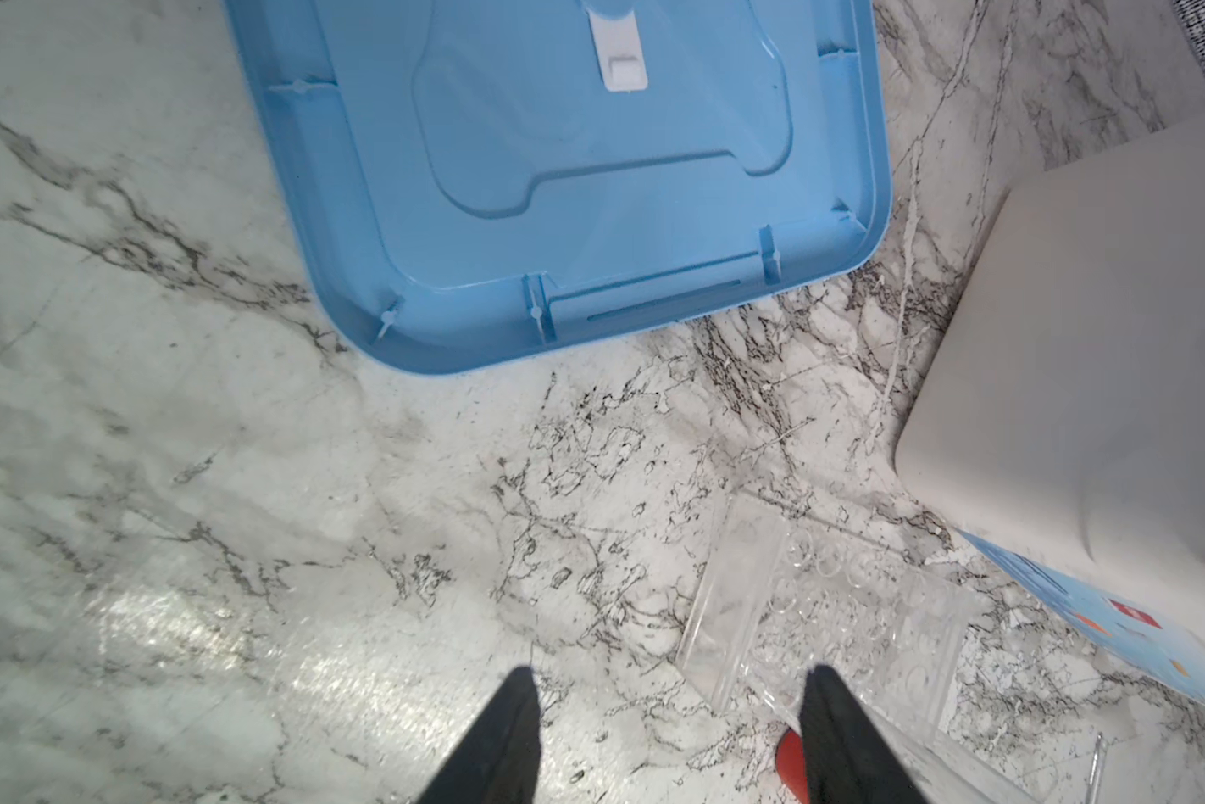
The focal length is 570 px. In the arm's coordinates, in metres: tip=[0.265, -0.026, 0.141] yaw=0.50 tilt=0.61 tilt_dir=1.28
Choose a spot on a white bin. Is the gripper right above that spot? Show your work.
White bin: pixel (1183, 428)
Where the gripper would land: (500, 503)
Error right in the image ≈ 0.195 m
Error up in the image ≈ 0.030 m
Image right, in the arm's axes = (cos(yaw), sin(yaw)) = (cos(0.50), sin(0.50)) = (0.878, 0.479)
Image up, in the arm's axes = (-sin(yaw), cos(yaw)) = (-0.479, 0.878)
Move = error right × image right + error up × image up = 0.195 × (0.878, 0.479) + 0.030 × (-0.479, 0.878) = (0.157, 0.120) m
Target = tip + move = (0.265, -0.026) + (0.157, 0.120) = (0.422, 0.094) m
Distance to move = √(0.157² + 0.120²) = 0.198 m
Lined up (within 0.02 m)? 0.198 ≥ 0.02, so no
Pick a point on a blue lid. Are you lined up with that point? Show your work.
Blue lid: pixel (556, 53)
Where the gripper would land: (500, 503)
Error right in the image ≈ 0.021 m
Error up in the image ≈ 0.156 m
Image right, in the arm's axes = (cos(yaw), sin(yaw)) = (cos(0.50), sin(0.50)) = (0.878, 0.479)
Image up, in the arm's axes = (-sin(yaw), cos(yaw)) = (-0.479, 0.878)
Move = error right × image right + error up × image up = 0.021 × (0.878, 0.479) + 0.156 × (-0.479, 0.878) = (-0.056, 0.147) m
Target = tip + move = (0.265, -0.026) + (-0.056, 0.147) = (0.209, 0.121) m
Distance to move = √((-0.056)² + 0.147²) = 0.157 m
Lined up (within 0.02 m)? 0.157 ≥ 0.02, so no
